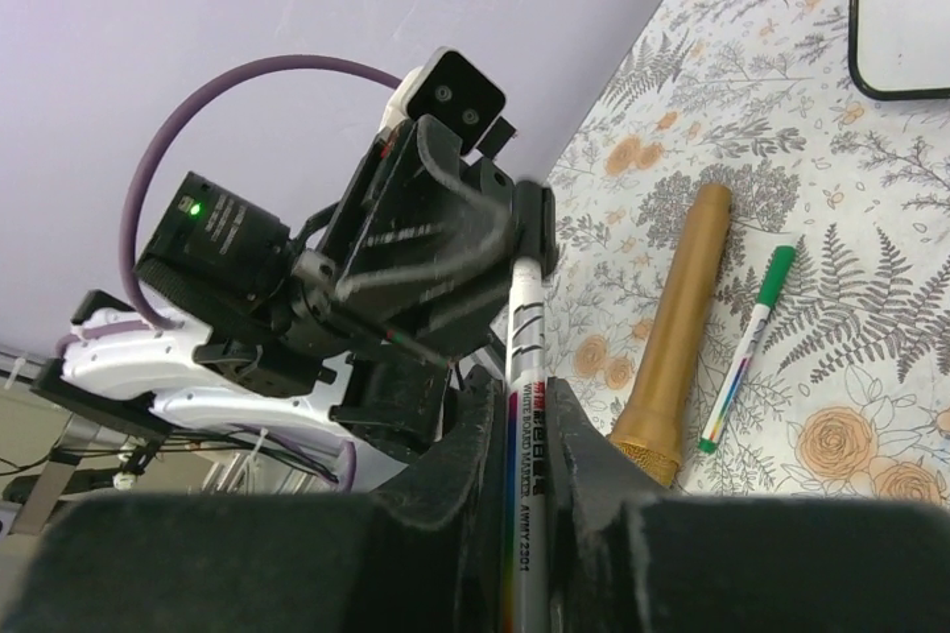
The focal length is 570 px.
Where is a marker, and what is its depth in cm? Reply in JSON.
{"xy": [785, 253], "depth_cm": 36.4}
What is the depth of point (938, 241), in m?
0.302
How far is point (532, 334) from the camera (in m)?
0.140
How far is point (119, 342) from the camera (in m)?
0.418
